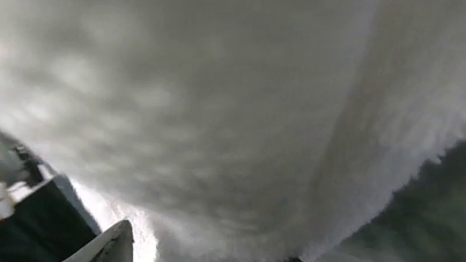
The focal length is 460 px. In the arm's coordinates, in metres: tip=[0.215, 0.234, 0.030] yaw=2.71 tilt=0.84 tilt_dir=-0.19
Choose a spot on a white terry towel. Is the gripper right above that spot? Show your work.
White terry towel: at (238, 71)
Spot straight below the gripper: (189, 232)
Gap right in the image ~ 0.021 m
Gap up in the image ~ 0.096 m
Image right, in the arm's axes = (cos(yaw), sin(yaw)) = (cos(2.71), sin(2.71)) = (-0.908, 0.418)
Image up, in the arm's axes = (-sin(yaw), cos(yaw)) = (-0.418, -0.908)
Move = gap right * image right + gap up * image up = 0.021 * (-0.908, 0.418) + 0.096 * (-0.418, -0.908) = (-0.059, -0.078) m
Target = tip + move = (0.215, 0.234) + (-0.059, -0.078) = (0.156, 0.156) m
Length of the move = sqrt((-0.059)**2 + (-0.078)**2) = 0.098 m
Lined up (within 0.02 m)? 0.098 >= 0.02, so no
